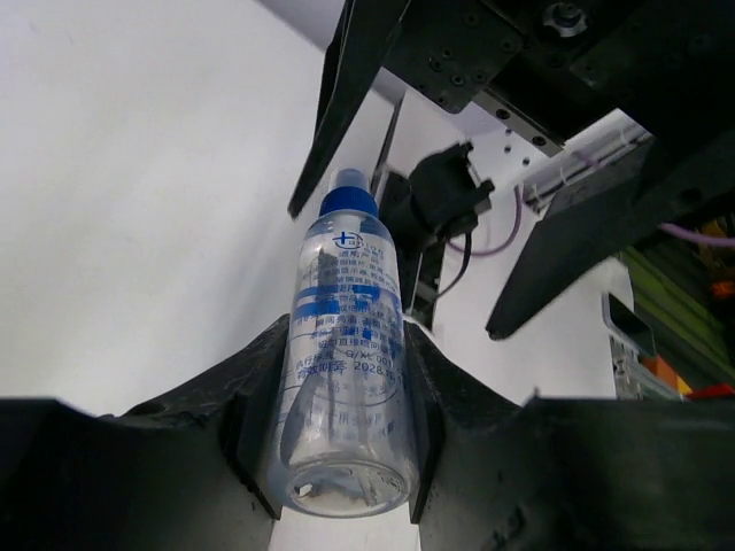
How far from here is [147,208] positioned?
411 mm

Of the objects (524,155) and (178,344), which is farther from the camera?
(524,155)

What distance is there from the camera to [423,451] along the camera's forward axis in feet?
0.294

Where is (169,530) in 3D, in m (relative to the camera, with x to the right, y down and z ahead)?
(-0.027, 0.035, 0.062)

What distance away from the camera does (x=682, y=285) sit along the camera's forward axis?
11.060 ft

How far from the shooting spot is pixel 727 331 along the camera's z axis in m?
3.507

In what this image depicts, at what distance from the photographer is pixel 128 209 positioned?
1.314 ft

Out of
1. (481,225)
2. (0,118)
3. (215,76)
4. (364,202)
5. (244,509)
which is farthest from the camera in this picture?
(481,225)

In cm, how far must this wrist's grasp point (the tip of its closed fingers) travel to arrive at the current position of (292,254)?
34.4

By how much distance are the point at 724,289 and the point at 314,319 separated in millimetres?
4485

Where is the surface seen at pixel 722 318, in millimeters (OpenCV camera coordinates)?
(2840, 311, 3562)

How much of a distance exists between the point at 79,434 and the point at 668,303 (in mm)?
3704

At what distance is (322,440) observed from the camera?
0.290ft

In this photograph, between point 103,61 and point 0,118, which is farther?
point 103,61

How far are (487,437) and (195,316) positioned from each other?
1.280ft

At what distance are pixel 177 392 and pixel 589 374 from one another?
739 millimetres

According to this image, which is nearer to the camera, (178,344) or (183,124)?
(178,344)

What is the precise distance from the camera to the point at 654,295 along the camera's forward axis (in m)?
3.002

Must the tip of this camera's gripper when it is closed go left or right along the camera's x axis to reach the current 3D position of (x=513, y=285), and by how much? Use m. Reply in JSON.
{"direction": "right", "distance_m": 0.064}

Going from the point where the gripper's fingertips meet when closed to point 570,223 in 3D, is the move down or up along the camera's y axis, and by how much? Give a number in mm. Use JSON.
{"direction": "up", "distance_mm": 38}

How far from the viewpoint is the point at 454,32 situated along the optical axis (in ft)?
0.517

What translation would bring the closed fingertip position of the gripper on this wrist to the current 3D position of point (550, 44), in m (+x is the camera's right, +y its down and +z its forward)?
(0.070, -0.098, 0.005)

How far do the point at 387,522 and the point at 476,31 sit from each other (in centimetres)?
40.8

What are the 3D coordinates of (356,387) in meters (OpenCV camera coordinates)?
(-0.002, 0.023, 0.096)

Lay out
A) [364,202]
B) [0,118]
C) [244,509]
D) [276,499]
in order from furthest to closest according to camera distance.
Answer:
[0,118] → [364,202] → [276,499] → [244,509]

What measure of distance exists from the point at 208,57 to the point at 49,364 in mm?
384

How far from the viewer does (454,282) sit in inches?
22.17
